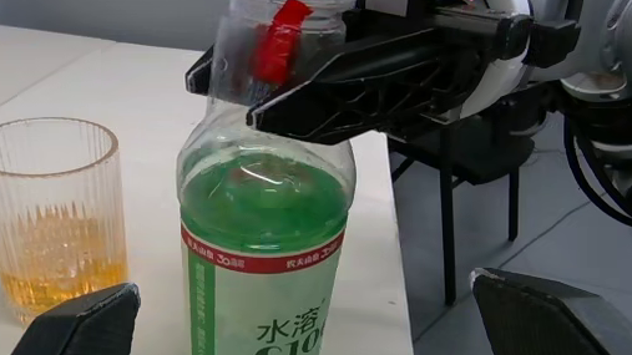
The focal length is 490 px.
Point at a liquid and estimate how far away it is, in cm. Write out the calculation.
Position in the image: (90, 257)
Edge pixels: (3, 282), (121, 232)
Size in pixels = sqrt((121 - 3)^2 + (282 - 232)^2) = 128 px
Physical size ≈ 6.3 cm
Distance from the camera = focal length * physical size / size in pixels = 490 * 6.3 / 128 = 24.1 cm
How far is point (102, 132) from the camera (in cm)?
25.5
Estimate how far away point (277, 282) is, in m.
0.170
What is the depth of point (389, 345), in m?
0.275
